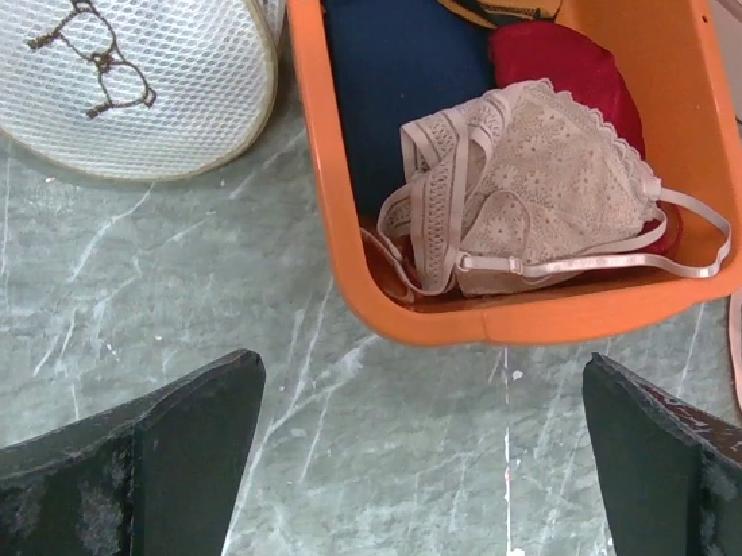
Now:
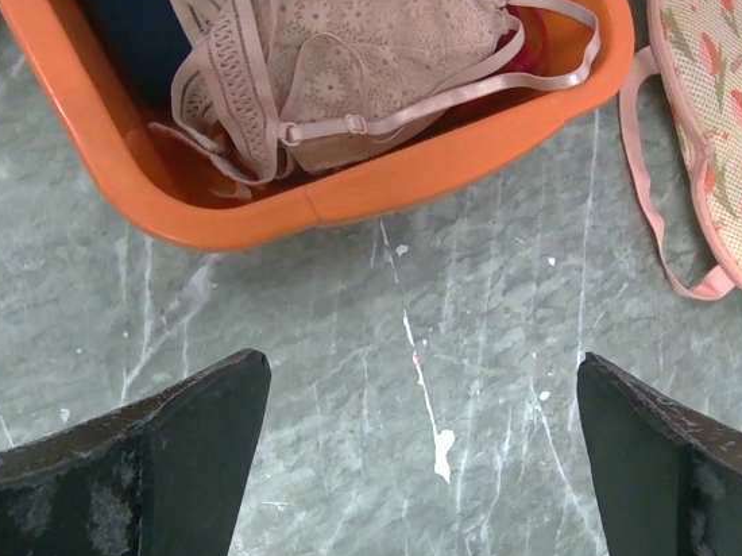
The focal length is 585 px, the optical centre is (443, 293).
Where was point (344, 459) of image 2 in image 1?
[425, 550]
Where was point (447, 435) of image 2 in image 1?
[518, 554]
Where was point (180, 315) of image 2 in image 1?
[327, 383]
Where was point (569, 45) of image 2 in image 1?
[702, 242]
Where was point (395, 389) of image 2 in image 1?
[484, 498]
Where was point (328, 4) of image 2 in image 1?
[517, 170]
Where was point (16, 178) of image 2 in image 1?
[241, 244]
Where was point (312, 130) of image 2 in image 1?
[481, 262]
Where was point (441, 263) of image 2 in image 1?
[547, 395]
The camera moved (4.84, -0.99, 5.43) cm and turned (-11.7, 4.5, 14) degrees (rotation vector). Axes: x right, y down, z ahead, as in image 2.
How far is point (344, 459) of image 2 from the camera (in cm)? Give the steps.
Match in image 1: (425, 550)
Lens distortion: small
Without the rotation = (425, 550) rotated by (11.7, -4.5, -14) degrees = (427, 421)
Shift in x = 427 - 344 = 83 px
Pixels from centre = 427 - 443 = -16 px
Depth = (focal length * move right - pixels from centre * move ahead) / shift = (585 * 4.84 - (-16) * 5.43) / 83 = (2831.4 - (-86.88)) / 83 = 2918.28 / 83 = 35.2 cm
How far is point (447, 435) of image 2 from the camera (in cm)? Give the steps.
Match in image 1: (518, 554)
Lens distortion: small
Without the rotation = (518, 554) rotated by (11.7, -4.5, -14) degrees = (511, 402)
Shift in x = 511 - 447 = 64 px
Pixels from centre = 511 - 443 = 68 px
Depth = (focal length * move right - pixels from centre * move ahead) / shift = (585 * 4.84 - 68 * 5.43) / 64 = (2831.4 - 369.24) / 64 = 2462.16 / 64 = 38.5 cm
